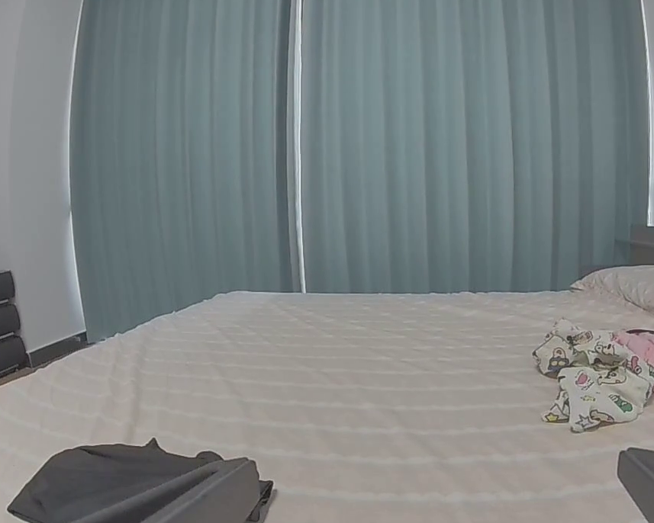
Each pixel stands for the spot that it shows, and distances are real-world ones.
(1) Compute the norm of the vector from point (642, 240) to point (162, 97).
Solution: 2.68 m
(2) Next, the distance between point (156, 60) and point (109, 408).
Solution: 2.12 m
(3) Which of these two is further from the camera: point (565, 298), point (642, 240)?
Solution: point (642, 240)
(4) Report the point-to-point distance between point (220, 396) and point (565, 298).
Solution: 1.19 m
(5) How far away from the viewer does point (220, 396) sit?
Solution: 0.76 m
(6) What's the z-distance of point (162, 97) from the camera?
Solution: 2.17 m
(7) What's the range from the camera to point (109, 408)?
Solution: 0.71 m
